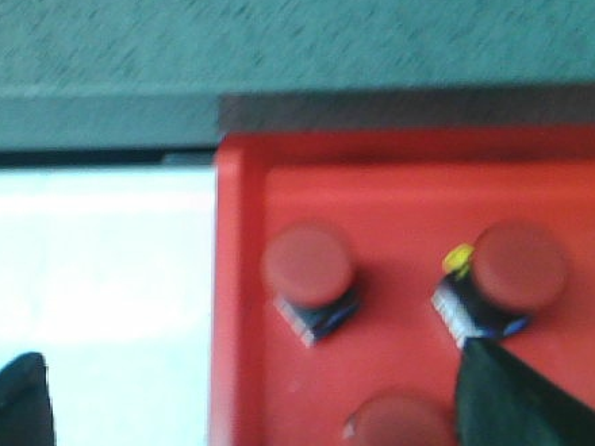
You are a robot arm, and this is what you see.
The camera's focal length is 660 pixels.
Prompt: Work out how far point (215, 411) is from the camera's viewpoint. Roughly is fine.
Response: 30cm.

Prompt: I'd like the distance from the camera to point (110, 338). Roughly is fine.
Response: 34cm.

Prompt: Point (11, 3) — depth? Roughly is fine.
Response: 31cm.

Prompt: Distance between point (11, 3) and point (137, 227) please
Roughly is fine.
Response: 13cm.

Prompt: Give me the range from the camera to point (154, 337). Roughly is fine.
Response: 34cm.

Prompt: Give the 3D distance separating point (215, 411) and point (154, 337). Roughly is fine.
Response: 7cm.

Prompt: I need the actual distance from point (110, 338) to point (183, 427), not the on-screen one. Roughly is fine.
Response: 6cm.

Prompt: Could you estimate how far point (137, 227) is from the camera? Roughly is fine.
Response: 37cm.

